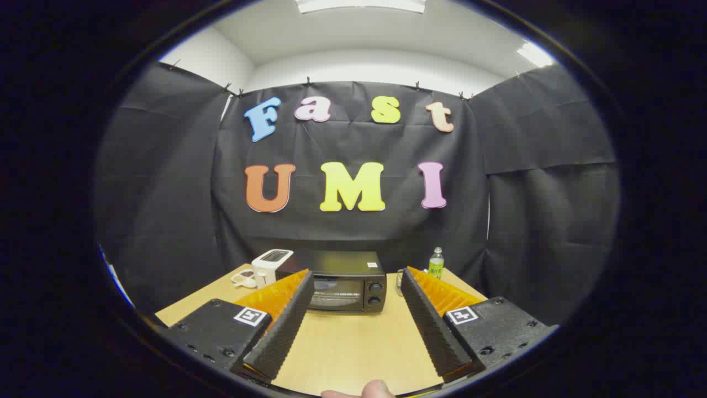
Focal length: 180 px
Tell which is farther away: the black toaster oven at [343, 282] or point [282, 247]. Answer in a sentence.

Point [282, 247] is farther.

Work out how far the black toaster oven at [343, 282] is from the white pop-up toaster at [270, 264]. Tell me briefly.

Roughly 28.8 centimetres.

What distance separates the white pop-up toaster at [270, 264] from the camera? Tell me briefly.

56.7 centimetres from the camera.

